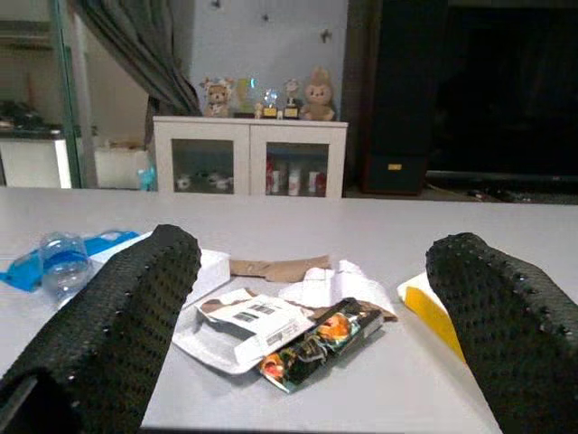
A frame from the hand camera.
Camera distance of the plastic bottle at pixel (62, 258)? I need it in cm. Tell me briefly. The camera is separated from the plastic bottle at pixel (62, 258) by 40.0 centimetres.
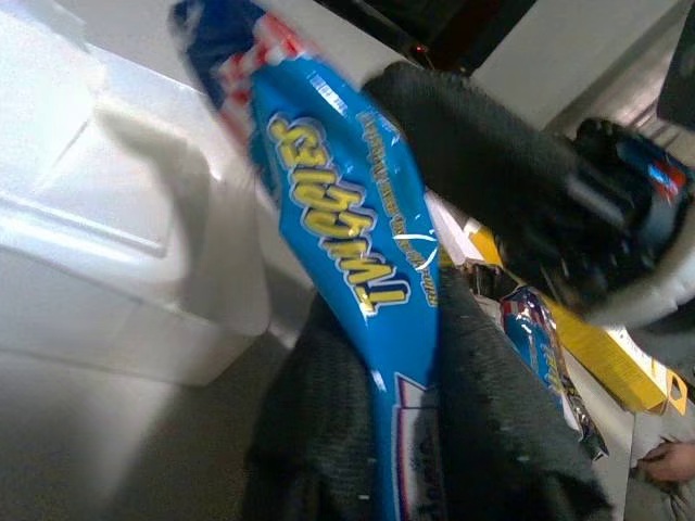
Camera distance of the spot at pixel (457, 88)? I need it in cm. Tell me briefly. The camera is separated from the spot at pixel (457, 88) by 10.1 centimetres.
